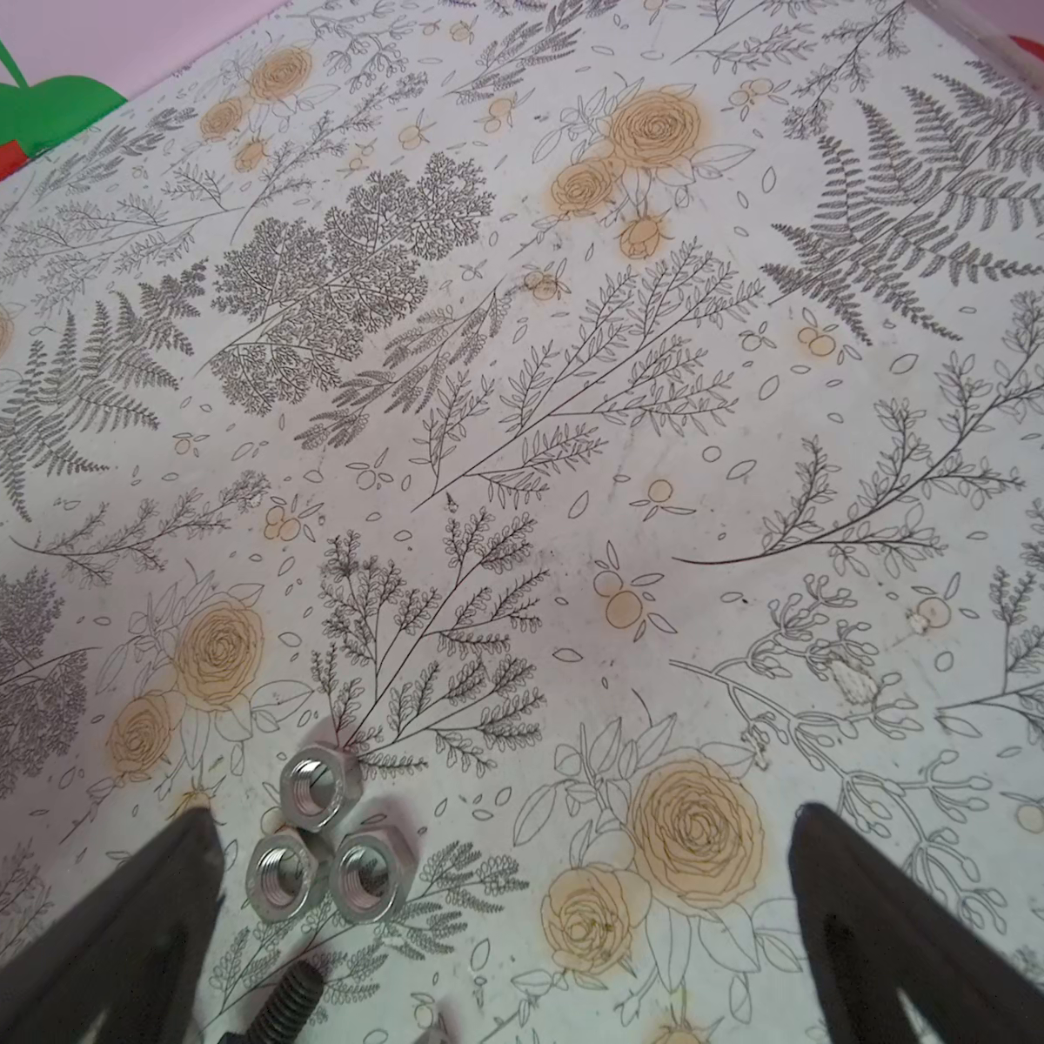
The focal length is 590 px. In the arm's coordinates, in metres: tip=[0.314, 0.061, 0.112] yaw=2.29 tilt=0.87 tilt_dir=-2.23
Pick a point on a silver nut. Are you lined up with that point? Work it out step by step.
Silver nut: at (373, 872)
Spot straight below the gripper: (580, 807)
Offset right in the image ≈ -0.067 m
Offset up in the image ≈ -0.019 m
Image right, in the arm's axes = (cos(yaw), sin(yaw)) = (cos(2.29), sin(2.29)) = (-0.659, 0.752)
Image up, in the arm's axes = (-sin(yaw), cos(yaw)) = (-0.752, -0.659)
Move = offset right * image right + offset up * image up = -0.067 * (-0.659, 0.752) + (-0.019) * (-0.752, -0.659) = (0.058, -0.038) m
Goal = tip + move = (0.314, 0.061) + (0.058, -0.038) = (0.372, 0.023) m
Length of the move = sqrt(0.058^2 + (-0.038)^2) = 0.069 m
Lined up (within 0.02 m)? 0.069 >= 0.02, so no
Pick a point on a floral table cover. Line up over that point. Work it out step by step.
Floral table cover: at (605, 407)
Spot straight below the gripper: (580, 807)
Offset right in the image ≈ 0.017 m
Offset up in the image ≈ 0.133 m
Image right, in the arm's axes = (cos(yaw), sin(yaw)) = (cos(2.29), sin(2.29)) = (-0.659, 0.752)
Image up, in the arm's axes = (-sin(yaw), cos(yaw)) = (-0.752, -0.659)
Move = offset right * image right + offset up * image up = 0.017 * (-0.659, 0.752) + 0.133 * (-0.752, -0.659) = (-0.111, -0.075) m
Goal = tip + move = (0.314, 0.061) + (-0.111, -0.075) = (0.203, -0.014) m
Length of the move = sqrt((-0.111)^2 + (-0.075)^2) = 0.134 m
Lined up already (within 0.02 m)? 0.134 >= 0.02, so no
